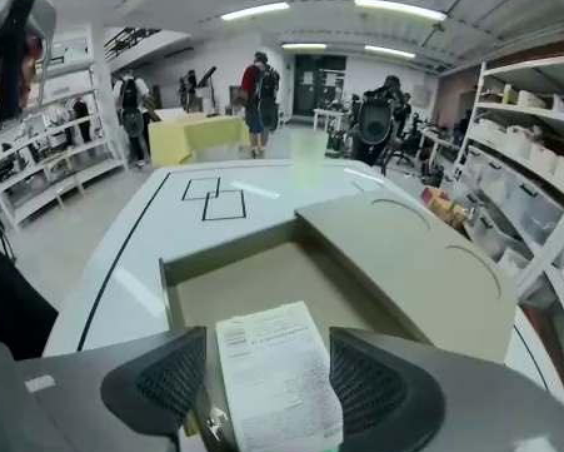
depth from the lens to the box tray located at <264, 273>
Looks like 0.19 meters.
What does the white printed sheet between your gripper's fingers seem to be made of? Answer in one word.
Paper
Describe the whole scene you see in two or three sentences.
My gripper is over a white table, with a printed white item between its fingers and an open, shallow grey-beige box or tray just ahead. The table has black outlines marked on it, including two overlapping rectangles. Beyond it is a workshop-like room with several people wearing backpack-like gear, a table with a yellow cover, and shelves along both sides.
